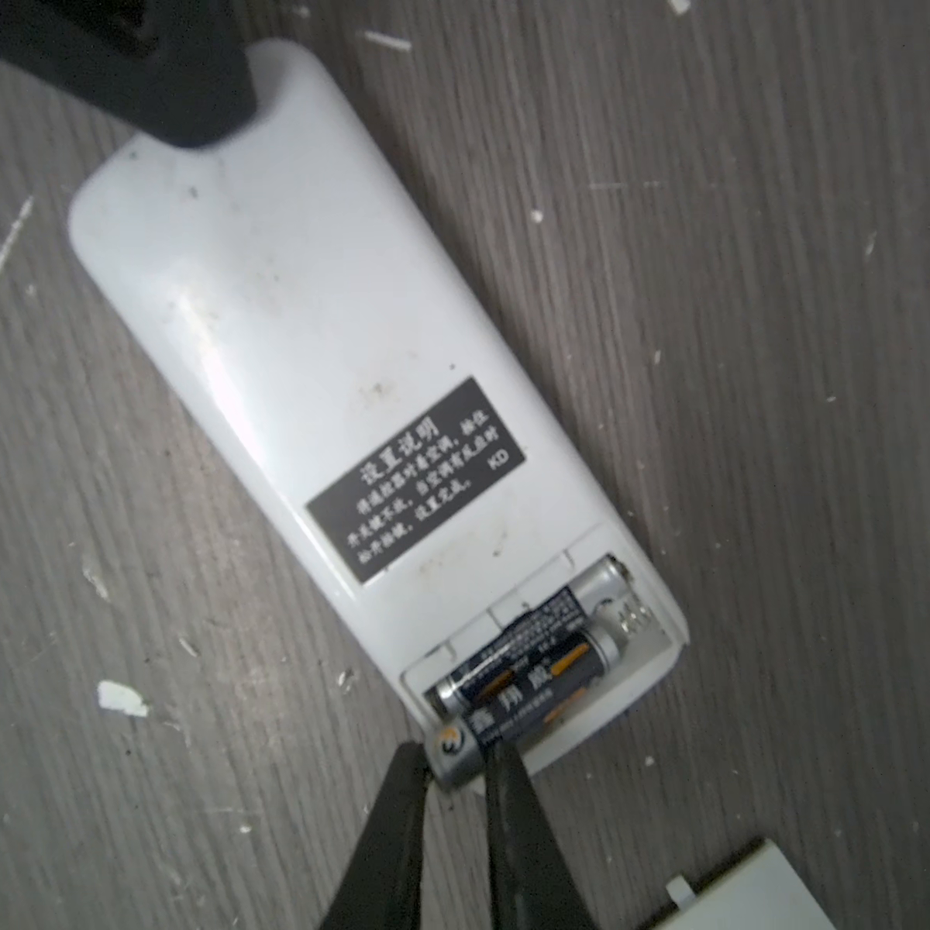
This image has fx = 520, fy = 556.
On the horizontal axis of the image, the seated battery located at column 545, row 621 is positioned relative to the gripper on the right.
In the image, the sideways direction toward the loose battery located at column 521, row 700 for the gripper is right.
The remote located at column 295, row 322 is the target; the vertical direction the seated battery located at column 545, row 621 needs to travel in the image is up.
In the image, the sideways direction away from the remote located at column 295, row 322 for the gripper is right.
